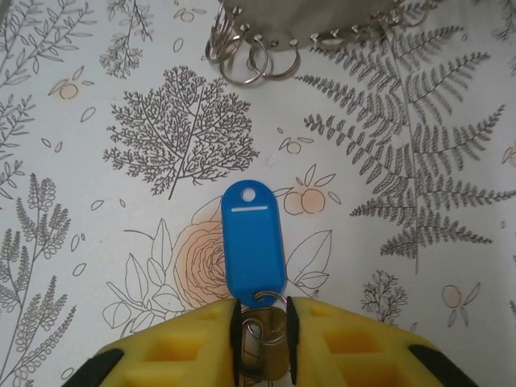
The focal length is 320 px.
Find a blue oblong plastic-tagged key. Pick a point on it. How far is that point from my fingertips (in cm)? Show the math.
Where the fingertips would meet: at (264, 313), depth ~ 9.3 cm
Blue oblong plastic-tagged key: at (251, 229), depth ~ 12.1 cm
Ahead = object depth - fingertip depth = 12.1 - 9.3 = 2.8 cm
Right of the fingertips ~ -0.4 cm
Down from the fingertips ~ -2.2 cm
Distance = sqrt(ahead**2 + right**2 + down**2) = sqrt(2.8**2 + (-0.4)**2 + (-2.2)**2) = 3.6 cm
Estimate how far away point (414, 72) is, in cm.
15.2
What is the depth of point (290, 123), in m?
0.139
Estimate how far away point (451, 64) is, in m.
0.155
